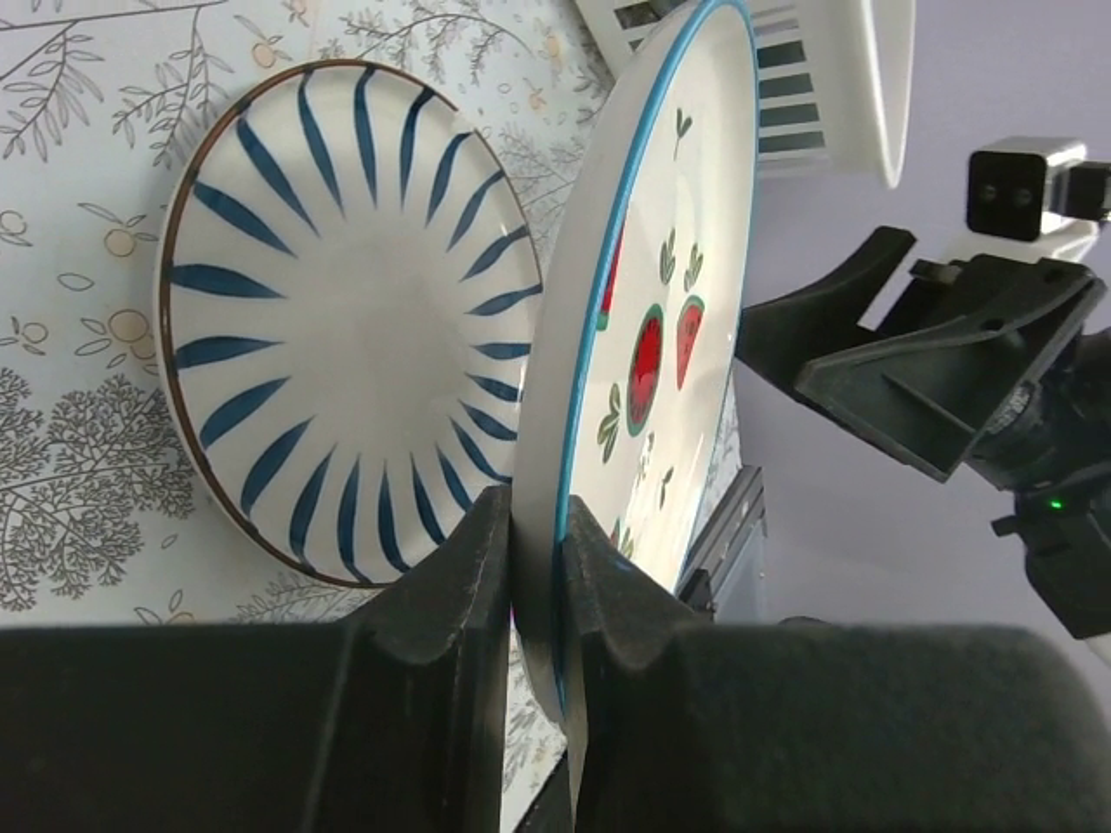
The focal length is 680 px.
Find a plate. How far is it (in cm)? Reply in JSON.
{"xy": [349, 294], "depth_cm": 26.0}
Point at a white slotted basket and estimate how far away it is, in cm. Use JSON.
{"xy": [835, 59], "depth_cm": 35.8}
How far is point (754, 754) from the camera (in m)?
0.030
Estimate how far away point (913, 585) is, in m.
0.732
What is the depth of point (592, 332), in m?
0.111
